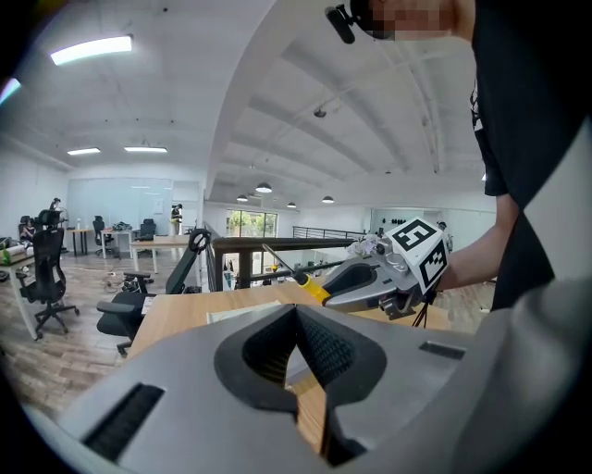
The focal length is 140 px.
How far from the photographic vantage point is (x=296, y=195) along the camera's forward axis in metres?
6.740

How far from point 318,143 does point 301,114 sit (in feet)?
3.847

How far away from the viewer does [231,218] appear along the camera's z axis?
6150 mm

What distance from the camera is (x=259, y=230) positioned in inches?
255.40

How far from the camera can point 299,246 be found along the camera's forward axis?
3.091 feet

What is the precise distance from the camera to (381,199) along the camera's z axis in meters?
5.006

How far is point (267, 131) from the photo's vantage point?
126.30 inches

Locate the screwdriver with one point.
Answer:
(310, 287)

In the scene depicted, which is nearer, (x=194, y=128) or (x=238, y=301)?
(x=238, y=301)

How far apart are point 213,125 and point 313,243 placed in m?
3.902

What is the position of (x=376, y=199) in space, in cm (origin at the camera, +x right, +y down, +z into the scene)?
(326.4, -146.8, 515.1)

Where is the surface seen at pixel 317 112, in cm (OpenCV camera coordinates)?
(33.7, -189.2, 172.6)

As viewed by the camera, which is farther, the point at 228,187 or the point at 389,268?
the point at 228,187

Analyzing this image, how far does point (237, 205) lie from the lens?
6.166m

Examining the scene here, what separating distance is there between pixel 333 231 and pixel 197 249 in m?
6.032

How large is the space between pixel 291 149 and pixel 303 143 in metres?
0.469

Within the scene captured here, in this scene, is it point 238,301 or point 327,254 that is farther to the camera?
point 327,254

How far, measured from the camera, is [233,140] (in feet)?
11.167
